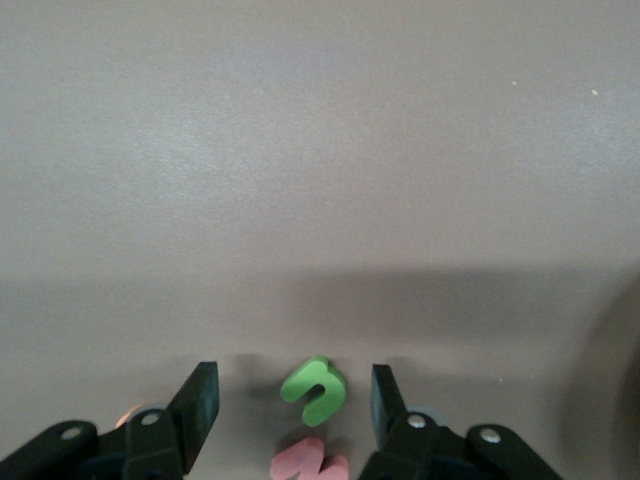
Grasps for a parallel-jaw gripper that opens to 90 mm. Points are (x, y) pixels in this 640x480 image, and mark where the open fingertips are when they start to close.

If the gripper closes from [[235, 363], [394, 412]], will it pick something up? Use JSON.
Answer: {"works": true}

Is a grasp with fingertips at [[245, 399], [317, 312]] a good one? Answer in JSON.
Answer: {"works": false, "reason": "misses"}

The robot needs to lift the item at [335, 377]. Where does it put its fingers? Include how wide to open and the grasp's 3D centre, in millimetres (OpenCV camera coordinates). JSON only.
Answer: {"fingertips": [[277, 421], [354, 353]], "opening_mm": 47, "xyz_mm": [-3, 65, 173]}

